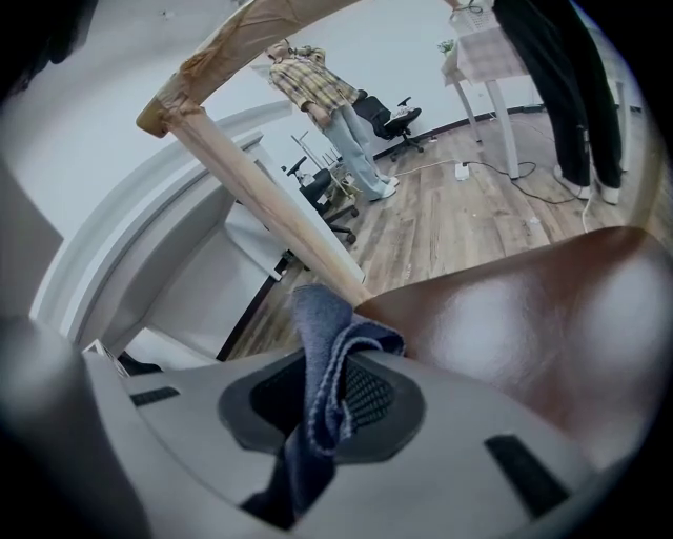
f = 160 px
Input: How far away from the viewer does the cloth at <325, 364> sit?
Options: 0.084 m | 0.055 m
Output: 0.084 m
Input: Work out how far point <454, 259> is from the camera's viewpoint.
Options: 1.149 m | 0.537 m
Output: 0.537 m
Input: Can you estimate how far the cloth at <325, 364> is from point <409, 345>?
Options: 0.167 m | 0.069 m | 0.107 m
Output: 0.069 m
Input: depth check: point <400, 159> beyond point <446, 282>?
Options: Yes | No
Output: Yes
